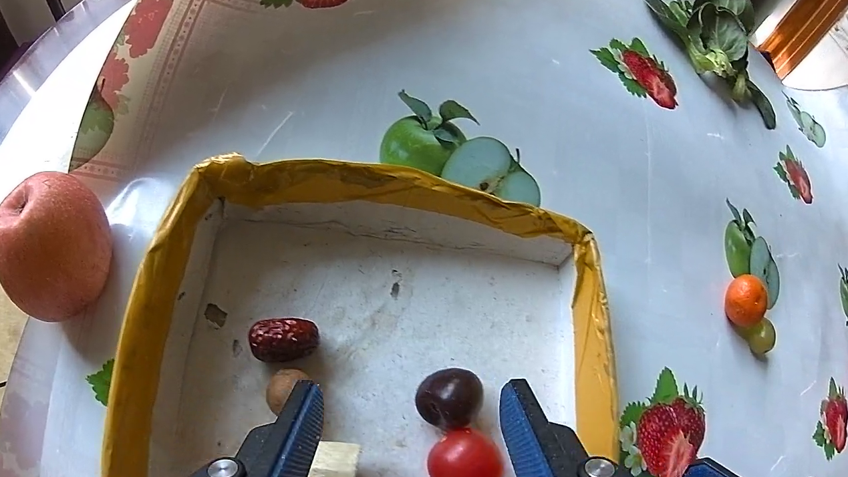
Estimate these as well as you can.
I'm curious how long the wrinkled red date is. 2.9 cm
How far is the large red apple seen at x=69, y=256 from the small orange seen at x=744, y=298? 37.9 cm
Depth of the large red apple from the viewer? 13.5 cm
